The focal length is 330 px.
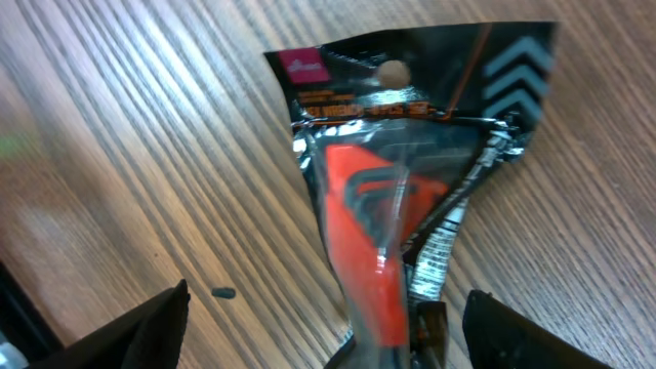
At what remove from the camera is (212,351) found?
0.541 feet

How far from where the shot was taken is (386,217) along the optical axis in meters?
0.090

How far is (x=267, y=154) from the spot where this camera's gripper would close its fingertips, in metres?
0.065

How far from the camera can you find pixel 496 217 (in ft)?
0.376

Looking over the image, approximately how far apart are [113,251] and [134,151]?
57mm

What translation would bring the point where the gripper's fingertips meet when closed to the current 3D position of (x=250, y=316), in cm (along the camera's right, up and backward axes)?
(-3.4, -2.7, -5.9)

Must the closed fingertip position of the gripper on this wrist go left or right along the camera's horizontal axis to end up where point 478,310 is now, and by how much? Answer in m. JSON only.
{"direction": "right", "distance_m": 0.041}

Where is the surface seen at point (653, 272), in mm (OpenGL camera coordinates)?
(105, -28, -105)

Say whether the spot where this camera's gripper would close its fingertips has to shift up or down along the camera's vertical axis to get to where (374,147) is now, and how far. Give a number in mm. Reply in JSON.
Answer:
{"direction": "up", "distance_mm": 45}

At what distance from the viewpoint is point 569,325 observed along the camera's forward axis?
4.55 inches

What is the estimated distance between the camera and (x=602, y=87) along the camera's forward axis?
0.324 ft

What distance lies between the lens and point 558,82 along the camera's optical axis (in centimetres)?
10.2

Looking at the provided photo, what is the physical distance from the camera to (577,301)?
0.372 ft

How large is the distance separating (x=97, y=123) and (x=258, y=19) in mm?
94

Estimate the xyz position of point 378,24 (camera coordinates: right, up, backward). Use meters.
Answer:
(0.018, 0.054, -0.112)

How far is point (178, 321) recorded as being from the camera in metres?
0.092

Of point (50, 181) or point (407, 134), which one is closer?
point (407, 134)

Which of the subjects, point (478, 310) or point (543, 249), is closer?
point (478, 310)

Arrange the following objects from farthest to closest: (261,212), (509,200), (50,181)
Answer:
(50,181) > (261,212) > (509,200)

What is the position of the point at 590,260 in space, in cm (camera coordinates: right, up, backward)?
(8.9, -2.6, -10.9)

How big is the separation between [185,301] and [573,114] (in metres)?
0.131

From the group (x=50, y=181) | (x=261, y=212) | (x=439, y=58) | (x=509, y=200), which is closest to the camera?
(x=439, y=58)

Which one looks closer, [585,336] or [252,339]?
[585,336]

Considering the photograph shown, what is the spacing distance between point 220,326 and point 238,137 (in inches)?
3.63

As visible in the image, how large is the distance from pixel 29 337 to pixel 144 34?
0.194 metres

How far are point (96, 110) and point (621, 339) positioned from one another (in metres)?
0.228

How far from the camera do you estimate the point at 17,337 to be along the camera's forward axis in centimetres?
19.7
